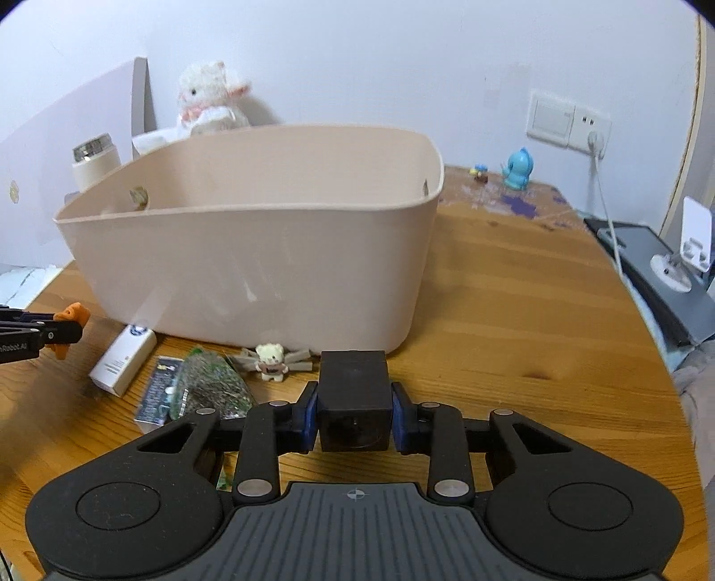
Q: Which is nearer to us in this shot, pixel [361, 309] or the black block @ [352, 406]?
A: black block @ [352, 406]
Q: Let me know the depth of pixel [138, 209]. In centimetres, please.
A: 29.0
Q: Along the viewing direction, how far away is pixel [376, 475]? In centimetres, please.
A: 16.9
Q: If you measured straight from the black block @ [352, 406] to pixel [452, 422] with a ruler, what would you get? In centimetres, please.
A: 4.3
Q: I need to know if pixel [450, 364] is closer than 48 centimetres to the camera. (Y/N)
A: Y.
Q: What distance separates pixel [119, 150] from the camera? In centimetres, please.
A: 54.4
